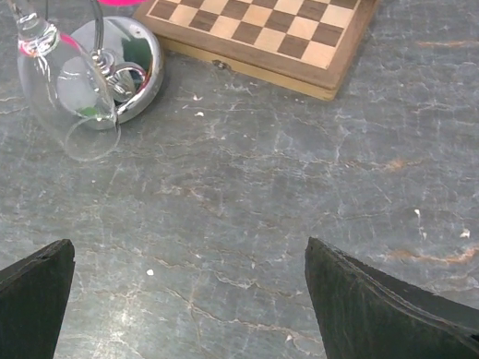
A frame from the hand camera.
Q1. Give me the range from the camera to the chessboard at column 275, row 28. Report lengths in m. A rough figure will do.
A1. 0.49

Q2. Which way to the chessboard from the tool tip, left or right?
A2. right

